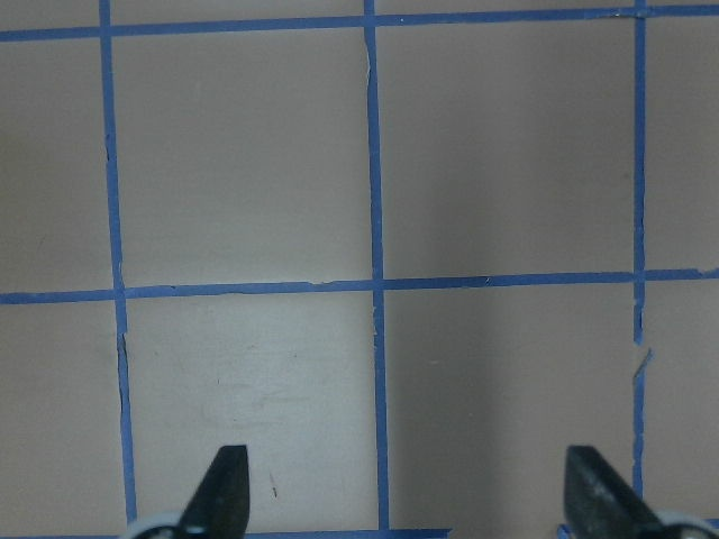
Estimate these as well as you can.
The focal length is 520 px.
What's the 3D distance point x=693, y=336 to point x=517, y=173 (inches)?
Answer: 8.8 in
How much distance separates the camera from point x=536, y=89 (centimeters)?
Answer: 46.9 cm
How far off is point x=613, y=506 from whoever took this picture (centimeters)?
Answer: 11.6 cm
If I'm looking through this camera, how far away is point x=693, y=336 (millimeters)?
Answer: 483 mm
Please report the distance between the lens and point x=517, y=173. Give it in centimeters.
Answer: 47.4 cm
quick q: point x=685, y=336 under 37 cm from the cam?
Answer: No
